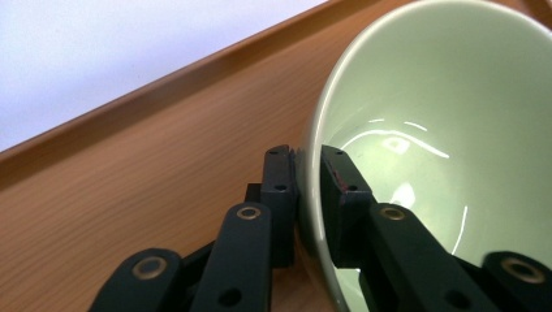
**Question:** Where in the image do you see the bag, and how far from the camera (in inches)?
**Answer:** Not in this picture.

**Question:** Distance from camera: which is greater, the surface at (455, 213) or the surface at (7, 204)?
**Answer:** The surface at (455, 213).

**Question:** I'd like the distance from the camera to the pale green bowl at (441, 130).
**Answer:** 4.9 inches.

**Question:** what is distance of the surface at (0, 180) to the camera
**Answer:** 3.7 inches.

